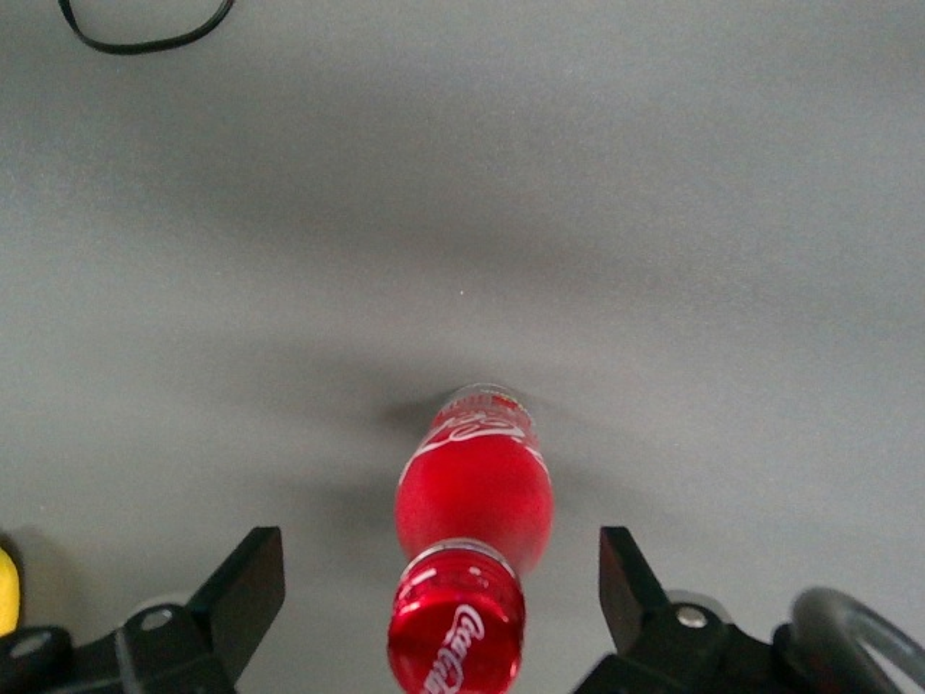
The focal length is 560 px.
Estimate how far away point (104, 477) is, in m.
0.295
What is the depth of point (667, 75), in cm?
26.7
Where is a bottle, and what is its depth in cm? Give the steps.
Position in the image: (473, 498)
Endpoints: (400, 536), (545, 544)
Size in pixels = sqrt((545 - 400)**2 + (544 - 536)**2) = 145 px
Real size ~ 4.2 cm
Distance from the camera = focal length * real size / size in pixels = 560 * 4.2 / 145 = 16.2 cm
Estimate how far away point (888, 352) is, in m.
0.273
